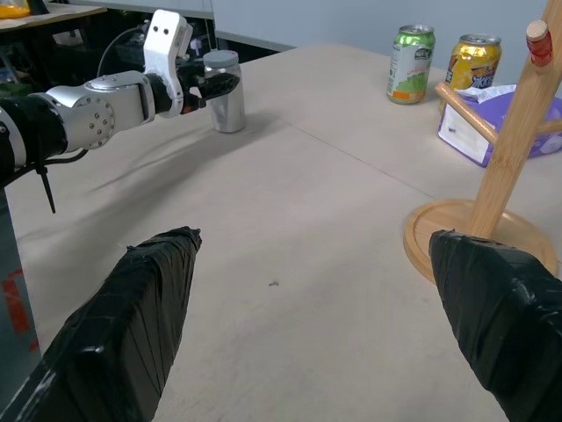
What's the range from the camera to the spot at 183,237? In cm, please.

10 cm

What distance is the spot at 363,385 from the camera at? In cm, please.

23 cm

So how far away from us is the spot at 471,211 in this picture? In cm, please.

29 cm

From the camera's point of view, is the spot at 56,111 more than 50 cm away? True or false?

false

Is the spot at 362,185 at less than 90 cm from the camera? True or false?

true

